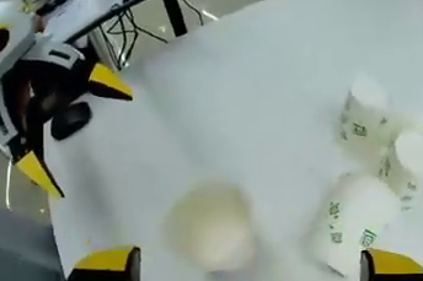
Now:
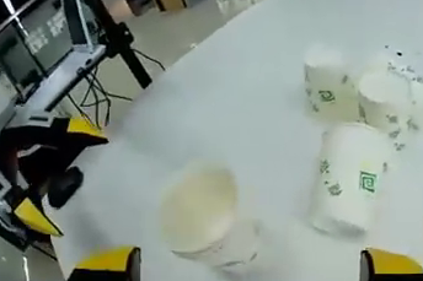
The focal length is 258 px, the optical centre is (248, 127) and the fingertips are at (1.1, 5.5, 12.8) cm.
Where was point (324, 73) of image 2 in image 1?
[366, 110]
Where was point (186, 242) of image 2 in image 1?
[186, 250]
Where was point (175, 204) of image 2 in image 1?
[183, 213]
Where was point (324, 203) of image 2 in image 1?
[323, 242]
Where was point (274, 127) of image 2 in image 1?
[298, 137]
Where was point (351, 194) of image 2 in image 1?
[349, 247]
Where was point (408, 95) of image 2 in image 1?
out of view
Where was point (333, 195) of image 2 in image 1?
[334, 242]
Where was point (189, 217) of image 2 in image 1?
[194, 231]
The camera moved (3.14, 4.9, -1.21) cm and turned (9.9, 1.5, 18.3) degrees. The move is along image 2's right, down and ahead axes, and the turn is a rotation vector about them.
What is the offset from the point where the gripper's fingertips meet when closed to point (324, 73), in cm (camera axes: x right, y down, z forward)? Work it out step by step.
Match in image 1: (366, 110)
Lens distortion: large, but it has little effect on this depth
With the camera's turn undone = (366, 110) rotated by (-9.9, -1.5, -18.3) degrees = (353, 119)
Shift in y = 119 - 73 = 46 px
Pixels from centre = 119 - 127 = -8 px
Depth = (focal length * move down - pixels from centre * move ahead) / shift = (258 * 4.9 - (-8) * (-1.21)) / 46 = (1264.2 - 9.68) / 46 = 1254.52 / 46 = 27.3 cm
Right of the camera: about 8.3 cm
Down from the camera: about -6.0 cm
From the fingertips = (right, down, depth) - fingertips = (8.3, -6.0, 27.3) - (1.1, 5.5, 12.8) = (7.2, -11.5, 14.5) cm
Between the fingers? no
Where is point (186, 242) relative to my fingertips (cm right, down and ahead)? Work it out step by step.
Match in image 1: (186, 250)
Lens distortion: large, but it has little effect on this depth
With the camera's turn undone = (186, 250) rotated by (-9.9, -1.5, -18.3) degrees = (226, 327)
Shift in y = 327 - 242 = 85 px
Pixels from centre = 327 - 127 = 200 px
Depth = (focal length * move down - pixels from centre * move ahead) / shift = (258 * 4.9 - 200 * (-1.21)) / 85 = (1264.2 - (-242)) / 85 = 1506.2 / 85 = 17.7 cm
Right of the camera: about -4.7 cm
Down from the camera: about 8.6 cm
From the fingertips = (right, down, depth) - fingertips = (-4.7, 8.6, 17.7) - (1.1, 5.5, 12.8) = (-5.8, 3.1, 4.9) cm
Between the fingers? no
